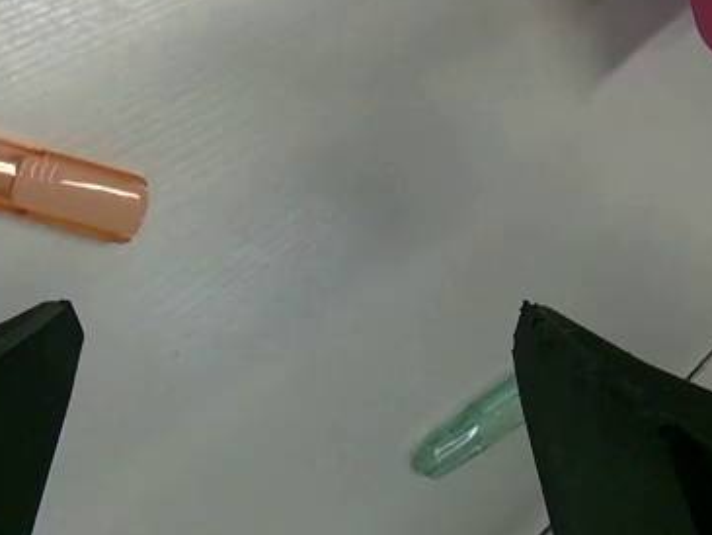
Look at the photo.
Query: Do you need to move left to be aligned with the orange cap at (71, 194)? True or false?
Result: true
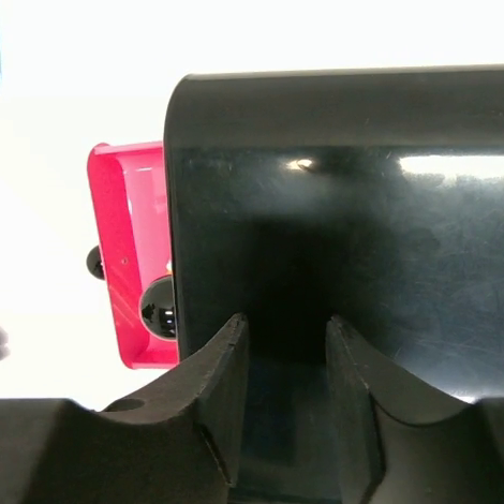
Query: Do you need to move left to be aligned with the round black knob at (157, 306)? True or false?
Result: true
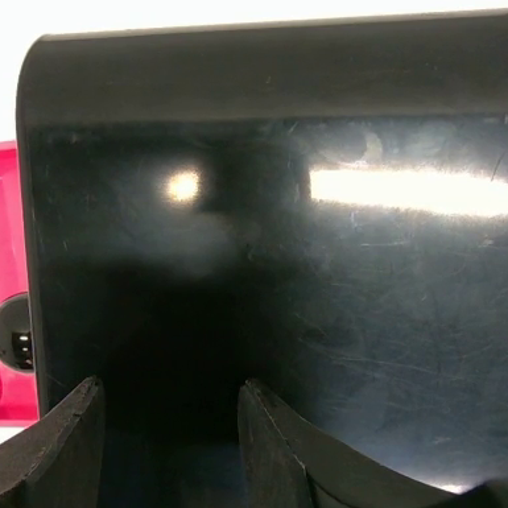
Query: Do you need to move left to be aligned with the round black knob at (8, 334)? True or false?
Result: true
